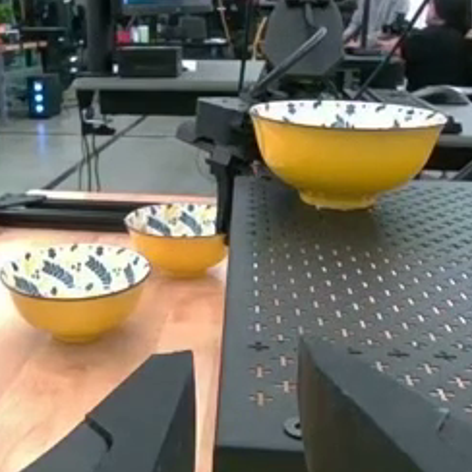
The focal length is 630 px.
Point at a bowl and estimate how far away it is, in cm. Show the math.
Location: (345, 149)
Edges: (262, 155), (430, 155)
Apparent size = 430 - 262 = 168 px
True size ≈ 10.5 cm
Distance = focal length · true size / apparent size = 630 · 10.5 / 168 = 39.4 cm
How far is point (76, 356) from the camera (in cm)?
48.5
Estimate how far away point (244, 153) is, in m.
0.542
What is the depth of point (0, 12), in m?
4.379
